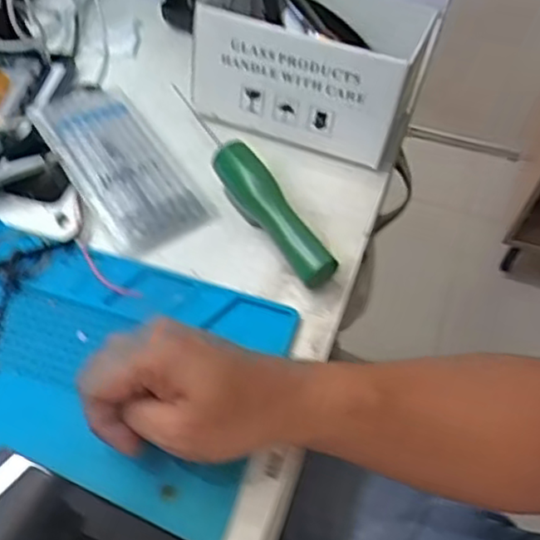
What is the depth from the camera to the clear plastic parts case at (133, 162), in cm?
54.2
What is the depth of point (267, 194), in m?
0.501
